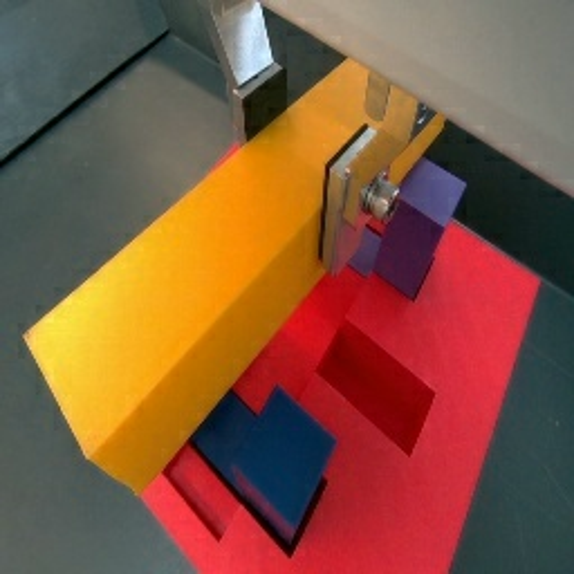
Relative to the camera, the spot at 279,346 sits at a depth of 0.226 metres.
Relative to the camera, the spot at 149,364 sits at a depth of 0.093 metres.
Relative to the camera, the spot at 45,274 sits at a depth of 0.299 metres.
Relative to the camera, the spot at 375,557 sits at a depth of 0.169 metres.
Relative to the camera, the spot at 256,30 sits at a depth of 0.123 metres.
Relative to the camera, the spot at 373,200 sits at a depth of 0.107 metres.
